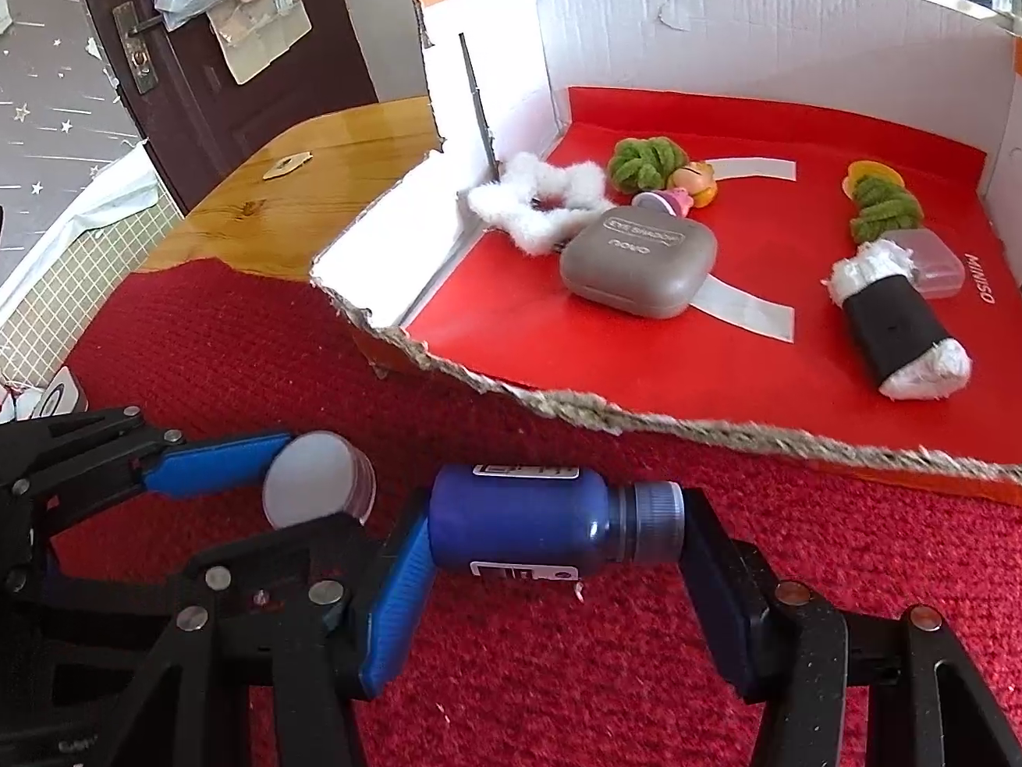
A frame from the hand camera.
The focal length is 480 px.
Do you know how wide the blue bottle is?
0.025m
Which is more close to camera, the cardboard box or the blue bottle?
the blue bottle
What's the z-distance of the red cloth at 557,741 from the camera?
0.091m
